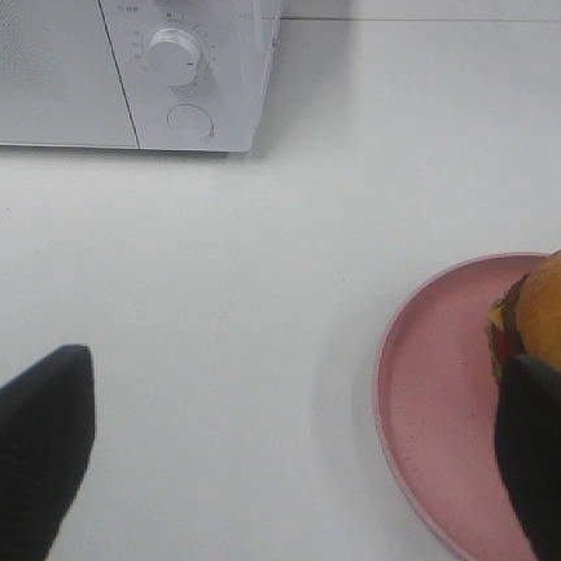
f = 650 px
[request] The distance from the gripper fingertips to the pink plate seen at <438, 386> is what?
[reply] 272 millimetres
